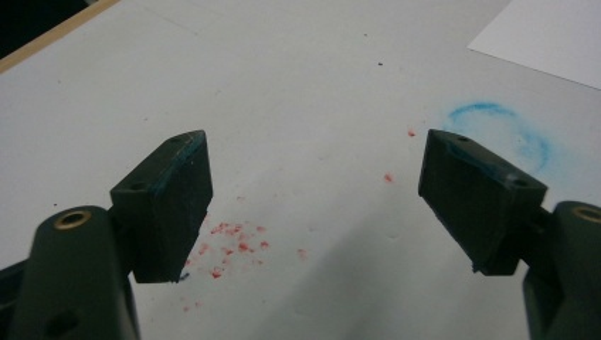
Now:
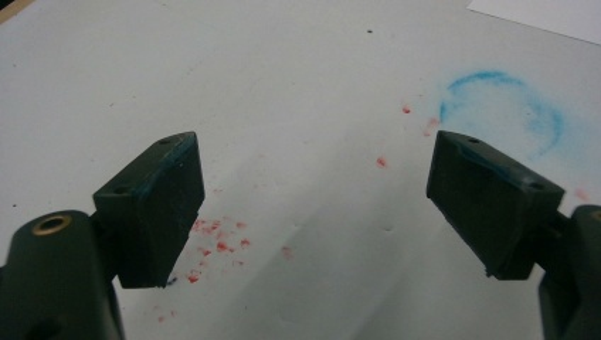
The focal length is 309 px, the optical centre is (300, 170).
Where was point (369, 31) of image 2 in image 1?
[379, 64]
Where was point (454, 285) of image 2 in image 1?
[450, 287]
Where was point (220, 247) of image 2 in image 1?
[241, 247]
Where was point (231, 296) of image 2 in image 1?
[251, 291]
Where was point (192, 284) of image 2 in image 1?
[215, 279]
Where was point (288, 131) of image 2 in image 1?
[305, 148]
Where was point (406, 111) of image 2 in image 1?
[411, 134]
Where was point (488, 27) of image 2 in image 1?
[485, 65]
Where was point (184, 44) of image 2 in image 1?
[214, 68]
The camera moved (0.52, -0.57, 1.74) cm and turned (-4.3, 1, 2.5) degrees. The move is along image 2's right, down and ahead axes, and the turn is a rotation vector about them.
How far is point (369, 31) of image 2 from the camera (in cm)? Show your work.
Match in image 1: (379, 64)
Lens distortion: small
Without the rotation = (379, 64) rotated by (4.3, -1, -2.5) degrees = (370, 35)
Disparity in y = 35 - 31 = 4 px, too small to triangulate
Estimated depth ≈ 17.1 cm
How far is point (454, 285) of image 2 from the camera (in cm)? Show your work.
Match in image 1: (450, 287)
Lens distortion: small
Without the rotation = (450, 287) rotated by (4.3, -1, -2.5) degrees = (444, 254)
Disparity in y = 254 - 285 = -31 px
Pixels from centre = 254 - 170 = 84 px
Depth = (focal length × move down - pixels from centre × move ahead) / disparity = (309 × (-0.57) - 84 × 1.74) / (-31) = (-176.13 - 146.16) / (-31) = -322.29 / (-31) = 10.4 cm
